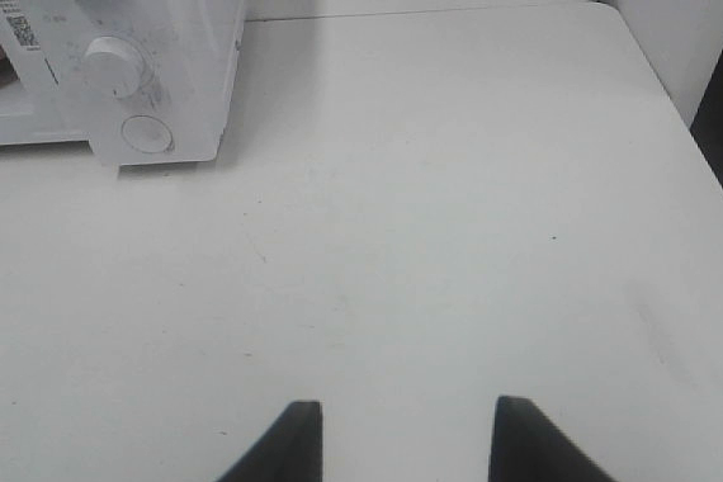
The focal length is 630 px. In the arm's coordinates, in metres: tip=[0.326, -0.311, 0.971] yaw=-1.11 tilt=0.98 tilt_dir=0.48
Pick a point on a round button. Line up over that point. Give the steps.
Round button: pixel (145, 133)
Where the gripper would land: below the picture
Offset right in the picture ≈ -0.198 m
Offset up in the picture ≈ 0.333 m
Picture right, in the arm's axes = (cos(yaw), sin(yaw)) = (cos(-1.11), sin(-1.11)) = (0.445, -0.896)
Picture up, in the arm's axes = (-sin(yaw), cos(yaw)) = (0.896, 0.445)
Move = offset right × picture right + offset up × picture up = -0.198 × (0.445, -0.896) + 0.333 × (0.896, 0.445) = (0.210, 0.326) m
Goal = tip + move = (0.326, -0.311) + (0.210, 0.326) = (0.536, 0.015) m
Length of the move = √(0.210² + 0.326²) = 0.388 m
Lined up before the move (within 0.02 m)? 0.388 ≥ 0.02, so no
